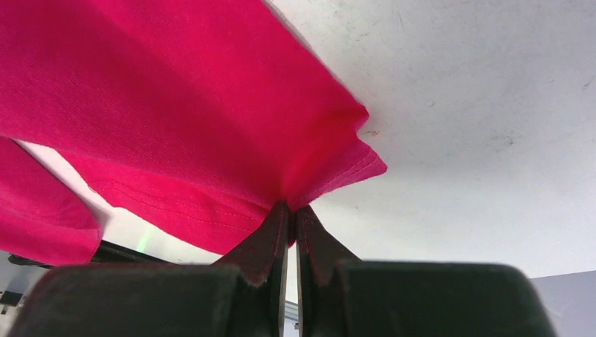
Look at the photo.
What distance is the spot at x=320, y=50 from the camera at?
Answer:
approx. 10.8 cm
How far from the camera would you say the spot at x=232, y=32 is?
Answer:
approx. 10.6 cm
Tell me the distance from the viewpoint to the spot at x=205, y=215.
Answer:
approx. 18.7 cm
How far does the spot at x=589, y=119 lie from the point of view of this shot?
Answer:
approx. 11.8 cm
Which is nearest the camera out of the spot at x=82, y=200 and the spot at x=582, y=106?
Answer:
the spot at x=582, y=106
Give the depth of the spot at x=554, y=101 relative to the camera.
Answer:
approx. 11.3 cm
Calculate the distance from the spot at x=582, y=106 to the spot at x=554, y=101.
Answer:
approx. 1.0 cm
